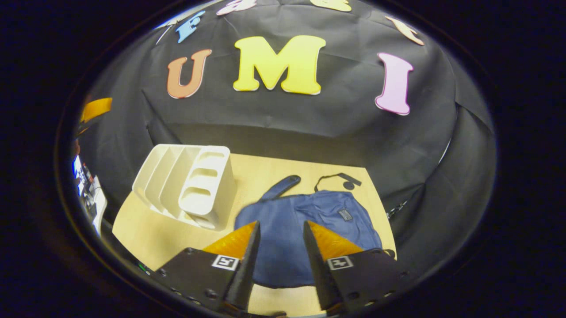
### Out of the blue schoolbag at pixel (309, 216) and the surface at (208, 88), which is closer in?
The blue schoolbag at pixel (309, 216) is nearer the lens.

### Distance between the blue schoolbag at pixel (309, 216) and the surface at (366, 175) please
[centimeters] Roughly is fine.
45 centimetres or so.

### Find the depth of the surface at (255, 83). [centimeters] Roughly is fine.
Around 48 centimetres.

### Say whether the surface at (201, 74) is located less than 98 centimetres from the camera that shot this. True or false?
True.

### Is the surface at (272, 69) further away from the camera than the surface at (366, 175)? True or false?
False.

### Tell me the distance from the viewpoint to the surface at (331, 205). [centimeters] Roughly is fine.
Estimated at 40 centimetres.

